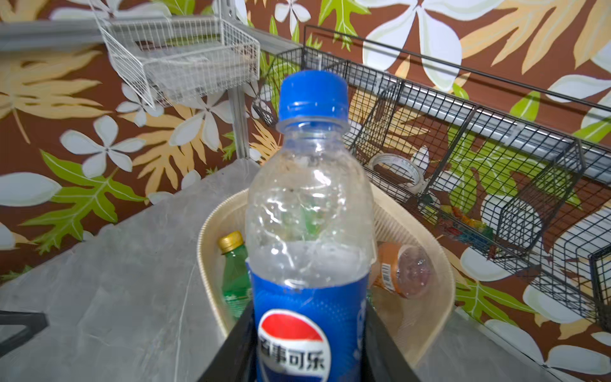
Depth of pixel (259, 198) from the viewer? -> 7.4 centimetres.
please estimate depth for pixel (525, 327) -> Estimated at 44.2 centimetres.
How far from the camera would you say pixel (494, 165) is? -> Roughly 35.3 centimetres from the viewpoint.
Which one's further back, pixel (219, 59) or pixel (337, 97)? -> Pixel (219, 59) is further.
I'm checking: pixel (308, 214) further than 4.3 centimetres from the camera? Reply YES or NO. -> YES
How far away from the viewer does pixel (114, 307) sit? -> Roughly 44.7 centimetres from the viewpoint.
